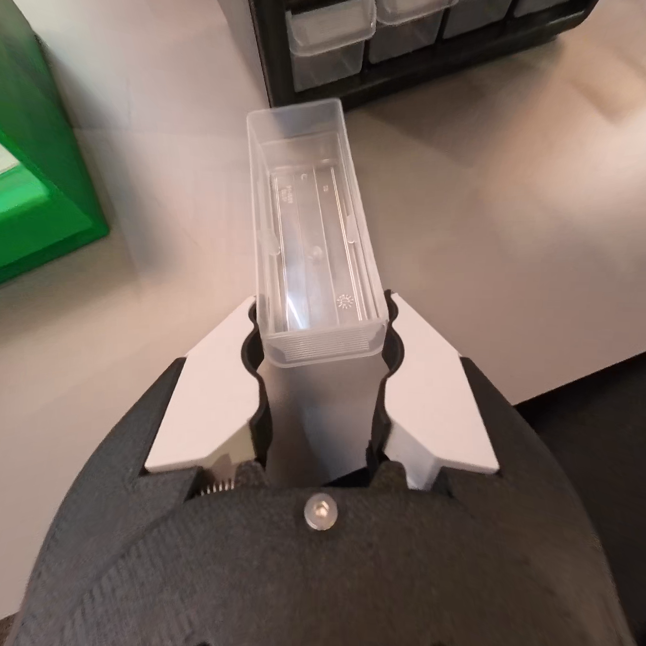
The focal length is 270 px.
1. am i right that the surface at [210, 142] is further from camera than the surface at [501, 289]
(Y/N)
Y
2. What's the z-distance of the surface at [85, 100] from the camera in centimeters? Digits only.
22
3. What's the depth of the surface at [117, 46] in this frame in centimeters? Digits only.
24
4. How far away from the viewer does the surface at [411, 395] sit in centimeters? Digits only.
8
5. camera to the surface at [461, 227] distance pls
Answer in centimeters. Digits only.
18
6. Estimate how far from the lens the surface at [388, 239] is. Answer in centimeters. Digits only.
18
